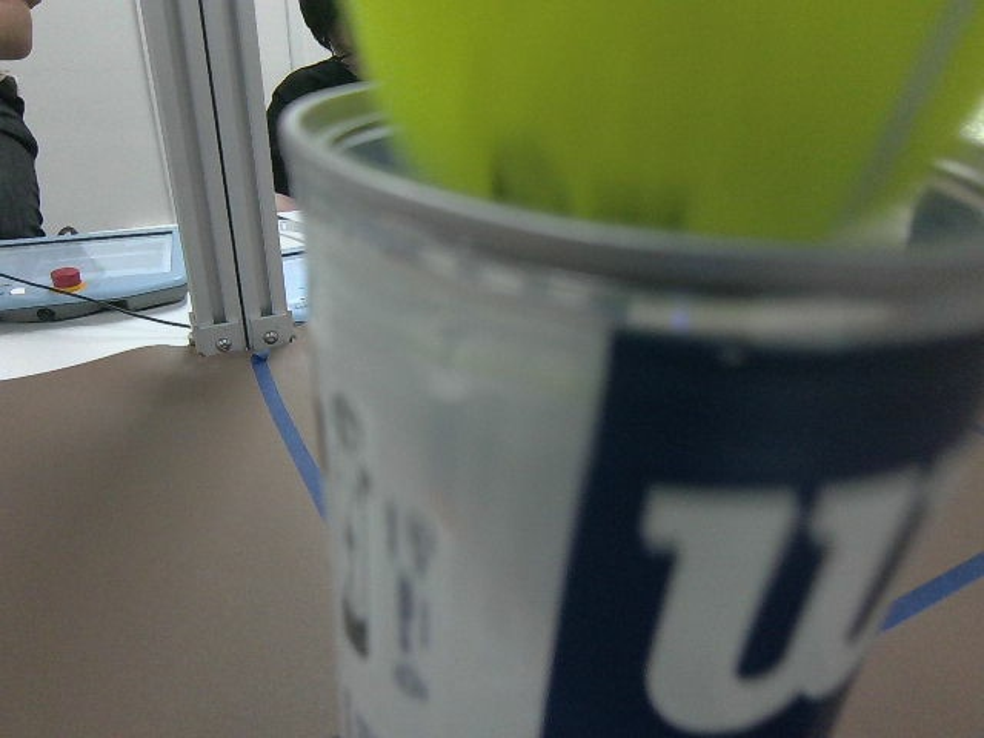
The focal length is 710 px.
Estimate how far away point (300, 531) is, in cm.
35.4
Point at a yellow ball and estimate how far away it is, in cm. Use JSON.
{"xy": [661, 108], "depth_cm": 14.0}
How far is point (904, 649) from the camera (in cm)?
30.1
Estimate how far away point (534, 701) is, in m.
0.147
